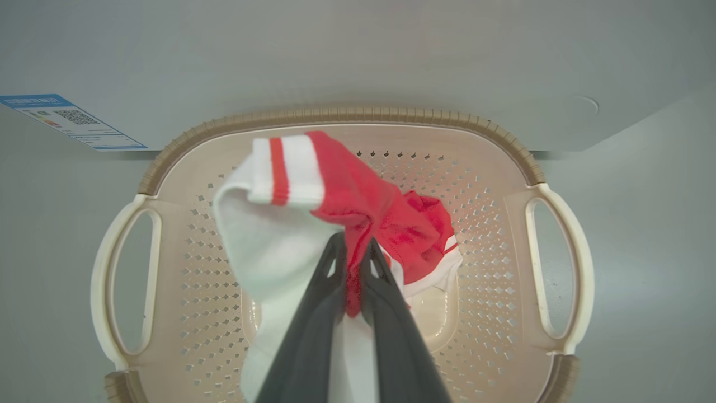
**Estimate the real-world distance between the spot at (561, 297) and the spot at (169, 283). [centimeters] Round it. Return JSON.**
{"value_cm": 45}

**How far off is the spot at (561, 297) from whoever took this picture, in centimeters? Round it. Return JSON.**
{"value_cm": 36}

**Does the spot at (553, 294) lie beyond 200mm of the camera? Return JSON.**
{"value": true}

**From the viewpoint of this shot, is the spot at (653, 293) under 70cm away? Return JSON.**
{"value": true}

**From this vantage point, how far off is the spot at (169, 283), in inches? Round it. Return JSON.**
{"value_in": 8}

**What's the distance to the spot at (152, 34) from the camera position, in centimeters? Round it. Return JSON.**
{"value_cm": 15}

